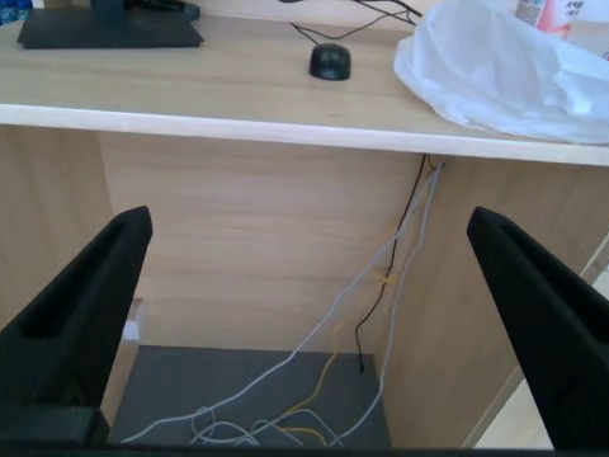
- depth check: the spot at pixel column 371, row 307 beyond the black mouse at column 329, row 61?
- Yes.
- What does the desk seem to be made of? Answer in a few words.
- Light-coloured wood or wood laminate
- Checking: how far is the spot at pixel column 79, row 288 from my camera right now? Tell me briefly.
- The spot at pixel column 79, row 288 appears at a camera distance of 94 millimetres.
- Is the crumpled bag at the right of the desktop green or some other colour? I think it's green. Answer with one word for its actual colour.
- White
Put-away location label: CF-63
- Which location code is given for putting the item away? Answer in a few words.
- CF-63
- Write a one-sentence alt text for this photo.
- A desk with a few items on top and loose cables hanging down to the floor beneath it, seen between two black gripper fingers.
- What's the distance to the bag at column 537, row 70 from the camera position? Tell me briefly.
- From the viewpoint of this photo, the bag at column 537, row 70 is 337 millimetres away.
